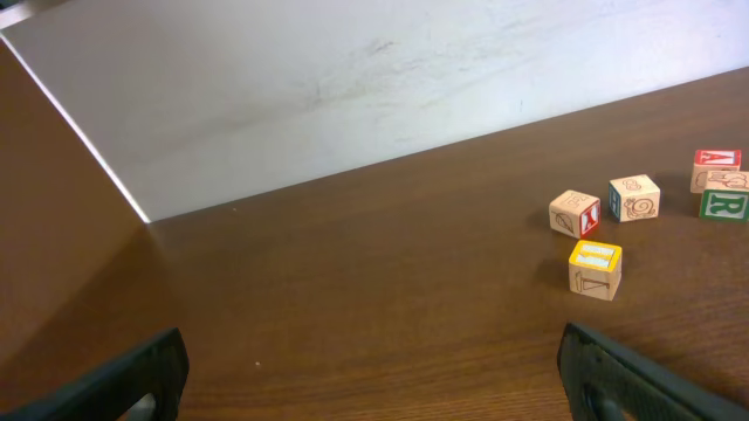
the yellow-faced cube at x=597, y=256 forward offset from the fingertips along the gripper's axis (metres): 0.170
fingertip-to-yellow-faced cube at x=597, y=256 lateral offset (metres): right by 0.168
